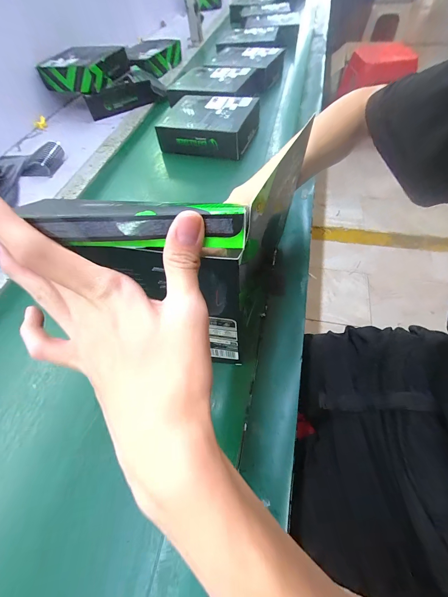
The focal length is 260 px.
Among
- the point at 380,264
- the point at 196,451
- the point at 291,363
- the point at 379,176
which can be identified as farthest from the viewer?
the point at 379,176

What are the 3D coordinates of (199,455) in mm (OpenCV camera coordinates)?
(-11, 73, 122)

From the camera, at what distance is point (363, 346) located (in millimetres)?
456

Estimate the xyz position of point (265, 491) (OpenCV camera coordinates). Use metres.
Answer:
(0.038, 0.178, 0.241)

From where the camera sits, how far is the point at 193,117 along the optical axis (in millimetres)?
540

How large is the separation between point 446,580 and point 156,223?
0.504 metres

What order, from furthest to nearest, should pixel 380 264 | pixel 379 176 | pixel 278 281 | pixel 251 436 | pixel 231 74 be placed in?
1. pixel 379 176
2. pixel 380 264
3. pixel 231 74
4. pixel 278 281
5. pixel 251 436

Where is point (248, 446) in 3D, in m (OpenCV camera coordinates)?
(0.025, 0.149, 0.263)

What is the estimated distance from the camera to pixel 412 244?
130.7cm

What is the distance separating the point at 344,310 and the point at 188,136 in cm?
94.3

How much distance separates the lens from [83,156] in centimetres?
62.8

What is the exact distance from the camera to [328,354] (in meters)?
0.480

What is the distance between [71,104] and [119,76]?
6.35 inches

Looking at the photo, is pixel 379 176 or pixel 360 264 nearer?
pixel 360 264

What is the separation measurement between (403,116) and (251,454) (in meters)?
0.395

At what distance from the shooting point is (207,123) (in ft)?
1.715

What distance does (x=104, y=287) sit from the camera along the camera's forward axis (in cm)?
13.6

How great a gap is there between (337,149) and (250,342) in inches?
10.72

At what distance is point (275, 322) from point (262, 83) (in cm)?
69.0

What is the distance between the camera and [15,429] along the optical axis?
0.292 metres

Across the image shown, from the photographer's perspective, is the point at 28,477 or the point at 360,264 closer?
the point at 28,477

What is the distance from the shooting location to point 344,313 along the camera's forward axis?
1139 millimetres

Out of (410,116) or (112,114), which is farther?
(112,114)
